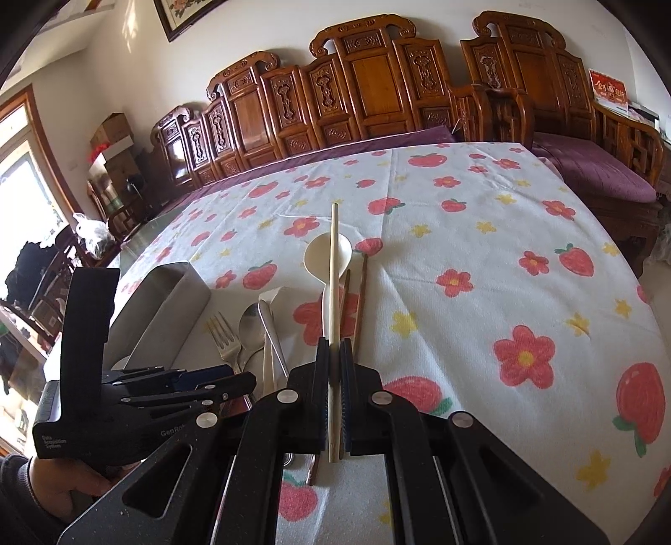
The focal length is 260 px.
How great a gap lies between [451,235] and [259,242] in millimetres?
274

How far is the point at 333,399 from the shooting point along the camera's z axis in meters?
0.105

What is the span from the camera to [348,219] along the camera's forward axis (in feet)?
1.174

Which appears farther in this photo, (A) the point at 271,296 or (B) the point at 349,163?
(B) the point at 349,163

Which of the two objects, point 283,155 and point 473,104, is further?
point 283,155

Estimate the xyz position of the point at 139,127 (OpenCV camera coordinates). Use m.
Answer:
(-1.588, -1.272, 1.366)

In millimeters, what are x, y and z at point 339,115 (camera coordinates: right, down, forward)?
(28, -802, 1054)

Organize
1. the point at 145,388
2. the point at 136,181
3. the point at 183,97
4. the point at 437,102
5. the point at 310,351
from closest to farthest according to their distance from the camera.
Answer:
the point at 145,388
the point at 310,351
the point at 437,102
the point at 183,97
the point at 136,181

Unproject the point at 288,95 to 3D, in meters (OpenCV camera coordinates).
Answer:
(-0.234, -0.963, 1.055)

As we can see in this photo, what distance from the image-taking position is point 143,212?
1492 millimetres

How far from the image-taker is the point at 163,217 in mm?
835

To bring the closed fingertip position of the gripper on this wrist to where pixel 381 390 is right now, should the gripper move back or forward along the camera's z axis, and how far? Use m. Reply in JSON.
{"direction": "back", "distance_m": 0.043}

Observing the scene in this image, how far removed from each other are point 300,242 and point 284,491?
11.54 inches

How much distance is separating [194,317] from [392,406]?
0.962 ft

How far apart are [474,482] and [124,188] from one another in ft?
7.397

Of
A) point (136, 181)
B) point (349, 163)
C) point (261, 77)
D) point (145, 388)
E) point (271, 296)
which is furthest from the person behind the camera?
point (136, 181)

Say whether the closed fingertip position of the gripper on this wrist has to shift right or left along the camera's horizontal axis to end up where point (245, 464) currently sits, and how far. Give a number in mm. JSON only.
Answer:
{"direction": "left", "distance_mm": 23}

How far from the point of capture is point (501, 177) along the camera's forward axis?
13.13 inches

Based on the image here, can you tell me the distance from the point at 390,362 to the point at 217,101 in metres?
1.674

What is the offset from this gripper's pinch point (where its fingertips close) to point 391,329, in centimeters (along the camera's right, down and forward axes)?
(4.7, 0.2, 8.1)

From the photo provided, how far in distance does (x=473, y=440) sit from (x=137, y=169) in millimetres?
2366

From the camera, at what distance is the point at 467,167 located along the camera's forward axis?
1.259 feet

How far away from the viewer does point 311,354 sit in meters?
0.215

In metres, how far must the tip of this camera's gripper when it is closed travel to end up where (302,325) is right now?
0.118

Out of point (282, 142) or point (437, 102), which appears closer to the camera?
point (437, 102)

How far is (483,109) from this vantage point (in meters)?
0.452

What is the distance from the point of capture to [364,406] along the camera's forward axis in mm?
78
